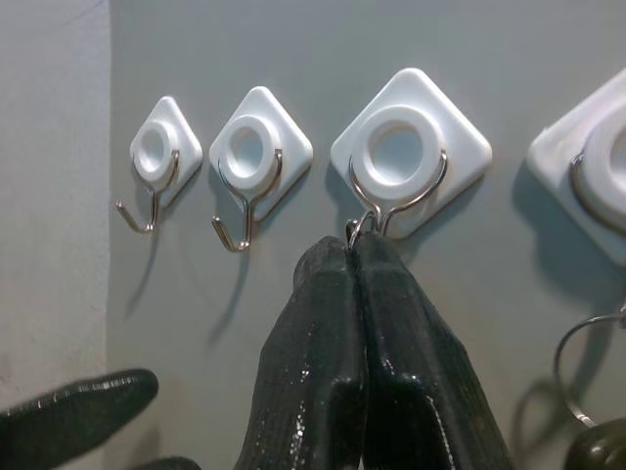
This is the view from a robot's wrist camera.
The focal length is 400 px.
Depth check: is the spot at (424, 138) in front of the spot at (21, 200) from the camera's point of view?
Yes
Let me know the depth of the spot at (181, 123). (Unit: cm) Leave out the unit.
18
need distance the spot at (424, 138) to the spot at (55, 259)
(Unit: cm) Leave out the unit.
25
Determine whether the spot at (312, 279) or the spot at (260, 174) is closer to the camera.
spot at (312, 279)
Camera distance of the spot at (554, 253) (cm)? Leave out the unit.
10
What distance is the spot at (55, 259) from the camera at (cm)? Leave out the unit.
26
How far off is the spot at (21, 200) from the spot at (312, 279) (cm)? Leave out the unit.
31
